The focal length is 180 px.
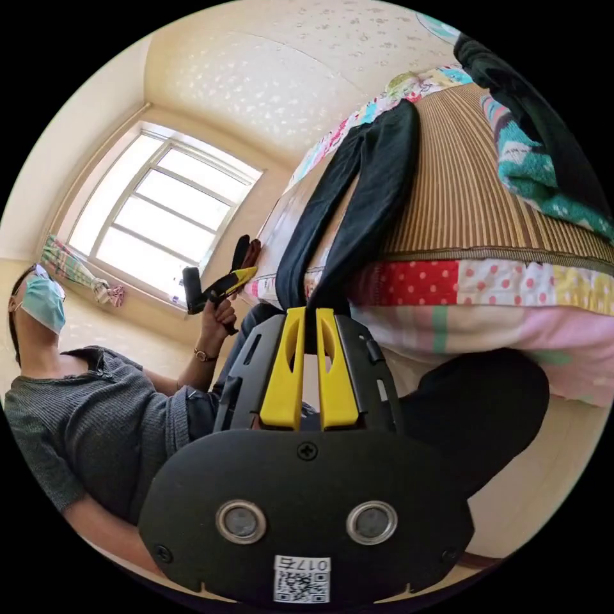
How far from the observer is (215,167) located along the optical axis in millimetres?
1628

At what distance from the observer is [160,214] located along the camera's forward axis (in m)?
1.466

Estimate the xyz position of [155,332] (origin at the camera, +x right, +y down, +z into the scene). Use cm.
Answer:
(-171.6, 19.6, 156.5)

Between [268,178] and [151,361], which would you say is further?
[268,178]

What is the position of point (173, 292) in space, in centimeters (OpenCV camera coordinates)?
(-154.0, -25.3, 170.1)

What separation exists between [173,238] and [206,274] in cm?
63.1

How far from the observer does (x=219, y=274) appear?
1.814 meters

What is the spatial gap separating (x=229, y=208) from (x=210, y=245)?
53.6 centimetres

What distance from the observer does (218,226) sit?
72.08 inches

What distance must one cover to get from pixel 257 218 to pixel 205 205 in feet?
2.242

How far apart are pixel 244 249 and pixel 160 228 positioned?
1.524 m

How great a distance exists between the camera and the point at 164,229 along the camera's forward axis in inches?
60.49

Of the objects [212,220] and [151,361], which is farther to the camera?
[212,220]

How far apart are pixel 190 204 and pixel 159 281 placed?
96.4 cm

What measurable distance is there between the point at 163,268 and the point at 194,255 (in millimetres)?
402

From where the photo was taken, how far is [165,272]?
1.637 meters

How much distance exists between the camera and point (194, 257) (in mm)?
1774

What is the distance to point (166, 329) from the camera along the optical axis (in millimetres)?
1648

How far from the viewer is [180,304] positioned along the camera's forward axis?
1.730 m

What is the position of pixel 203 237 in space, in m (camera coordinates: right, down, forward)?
(-1.231, -0.902, 1.773)

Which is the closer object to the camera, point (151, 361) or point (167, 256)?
point (151, 361)
